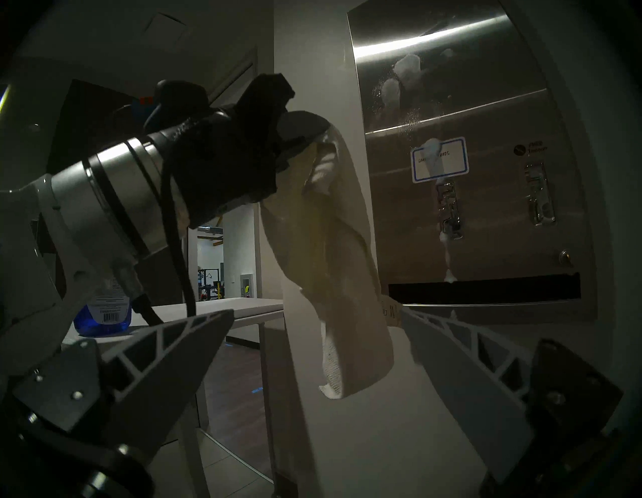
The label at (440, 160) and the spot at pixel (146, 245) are thirty-nine centimetres apart.
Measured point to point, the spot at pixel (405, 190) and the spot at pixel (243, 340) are four hundred eight centimetres apart.
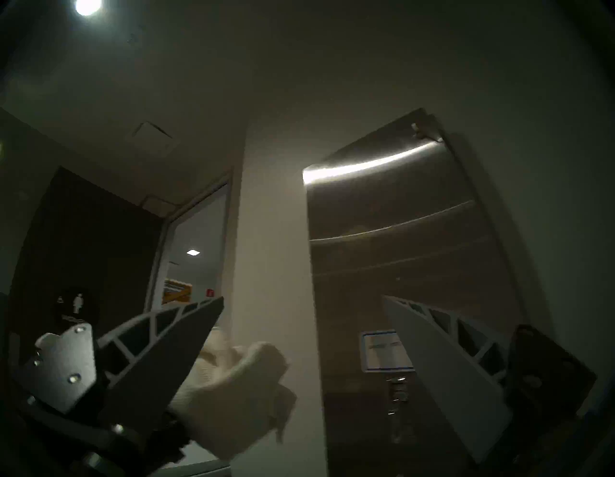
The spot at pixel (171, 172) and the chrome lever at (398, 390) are two hundred twelve centimetres apart.
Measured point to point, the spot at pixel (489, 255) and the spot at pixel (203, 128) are one hundred seventy-seven centimetres apart.
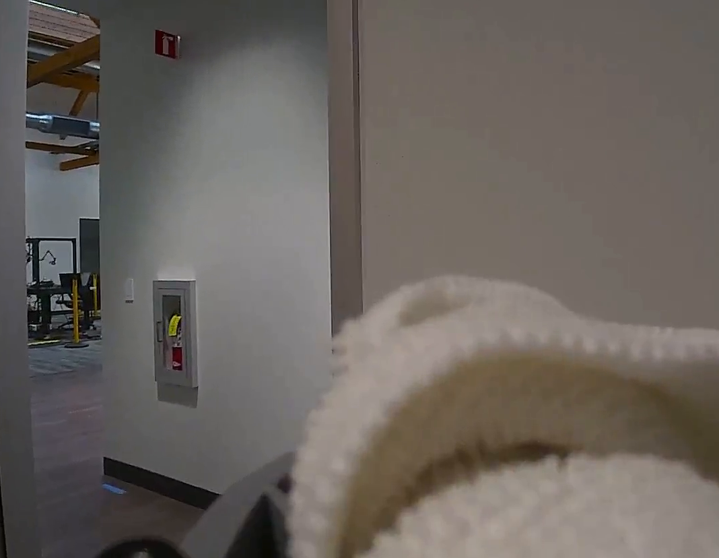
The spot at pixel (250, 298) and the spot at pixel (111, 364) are one hundred twenty-eight centimetres apart.
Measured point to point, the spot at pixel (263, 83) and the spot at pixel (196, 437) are one hundred seventy-five centimetres apart.
